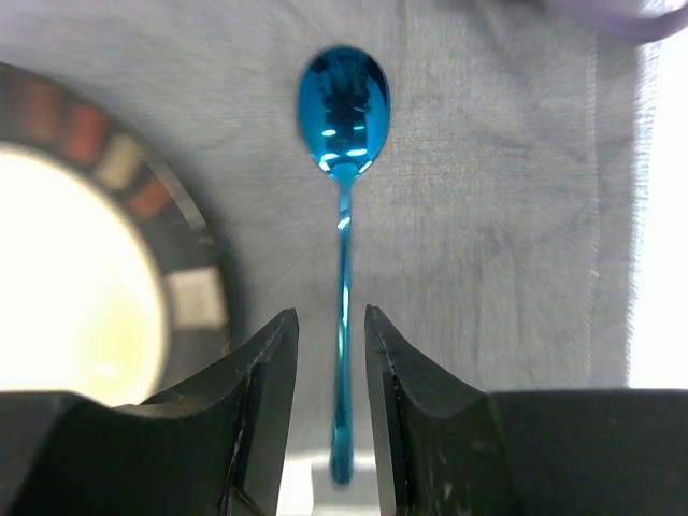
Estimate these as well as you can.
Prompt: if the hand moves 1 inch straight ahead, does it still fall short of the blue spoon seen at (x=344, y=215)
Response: Yes.

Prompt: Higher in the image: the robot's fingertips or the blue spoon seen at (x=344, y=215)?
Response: The blue spoon seen at (x=344, y=215).

